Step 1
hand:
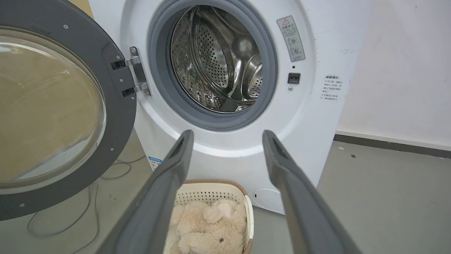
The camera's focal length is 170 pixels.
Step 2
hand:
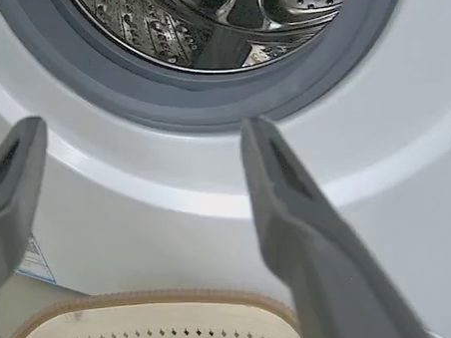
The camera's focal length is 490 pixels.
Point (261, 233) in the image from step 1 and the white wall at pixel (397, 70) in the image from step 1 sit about 80 cm from each other.
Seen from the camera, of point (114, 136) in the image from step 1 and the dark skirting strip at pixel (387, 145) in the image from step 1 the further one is the dark skirting strip at pixel (387, 145) in the image from step 1.
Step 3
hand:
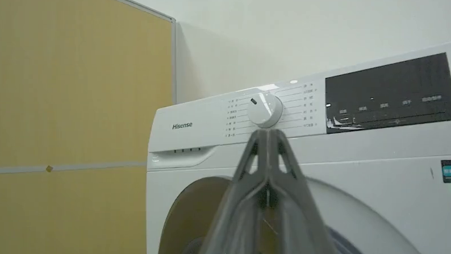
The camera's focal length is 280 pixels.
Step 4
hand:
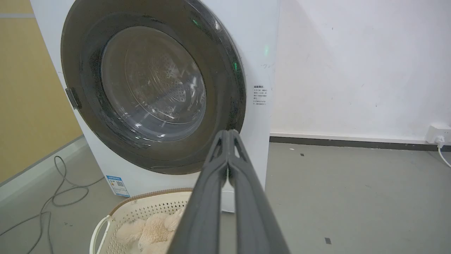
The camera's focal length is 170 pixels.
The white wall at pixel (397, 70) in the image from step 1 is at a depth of 65 cm.
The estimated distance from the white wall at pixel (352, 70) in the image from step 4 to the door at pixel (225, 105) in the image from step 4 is 73 cm.
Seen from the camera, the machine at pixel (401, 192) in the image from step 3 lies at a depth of 31 cm.
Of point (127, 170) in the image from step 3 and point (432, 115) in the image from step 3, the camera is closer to point (432, 115) in the image from step 3.
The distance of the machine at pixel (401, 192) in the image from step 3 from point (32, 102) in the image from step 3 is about 107 cm.
